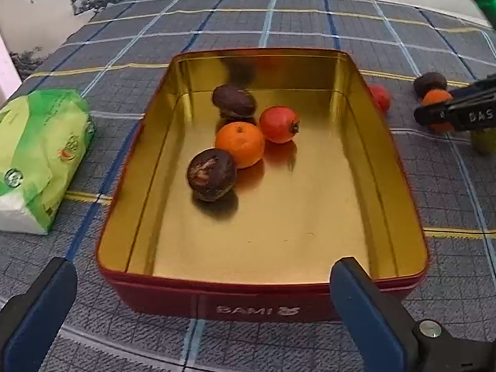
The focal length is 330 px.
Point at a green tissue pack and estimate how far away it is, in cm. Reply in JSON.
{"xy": [15, 173], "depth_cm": 22.6}
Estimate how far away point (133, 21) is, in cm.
55.7
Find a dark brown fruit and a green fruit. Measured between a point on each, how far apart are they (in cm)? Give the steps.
Dark brown fruit: pixel (210, 173), depth ≈ 22.2 cm
Green fruit: pixel (481, 142), depth ≈ 22.2 cm
Offset in the image plane ≈ 25.5 cm
Depth offset = 22.2 − 22.2 = 0.0 cm
Distance = √(offset in the image plane² + depth offset²) = √(25.5² + 0.0²) = 25.5 cm
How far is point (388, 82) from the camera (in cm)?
32.3
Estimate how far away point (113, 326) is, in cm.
17.8
